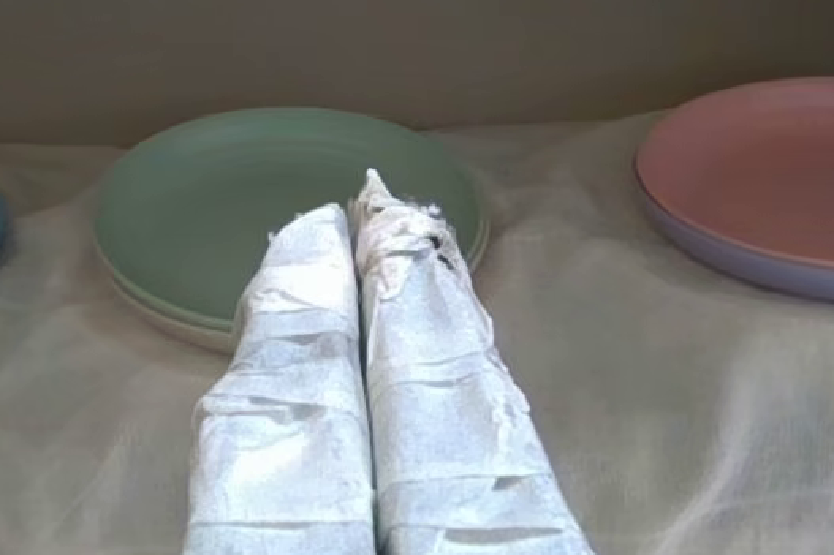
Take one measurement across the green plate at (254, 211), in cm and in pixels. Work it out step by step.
True size ≈ 18.8 cm
Endpoints: (101, 254), (451, 158)
Size in pixels = sqrt((451 - 101)^2 + (254 - 158)^2) = 363 px
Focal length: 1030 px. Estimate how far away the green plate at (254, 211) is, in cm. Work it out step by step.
Depth = focal length * true size / size in pixels = 1030 * 18.8 / 363 = 53.3 cm
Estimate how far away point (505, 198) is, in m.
0.519
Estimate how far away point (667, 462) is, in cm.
42.6
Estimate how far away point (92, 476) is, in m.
0.432
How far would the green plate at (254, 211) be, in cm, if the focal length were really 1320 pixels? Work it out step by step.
Depth = focal length * true size / size in pixels = 1320 * 18.8 / 363 = 68.4 cm
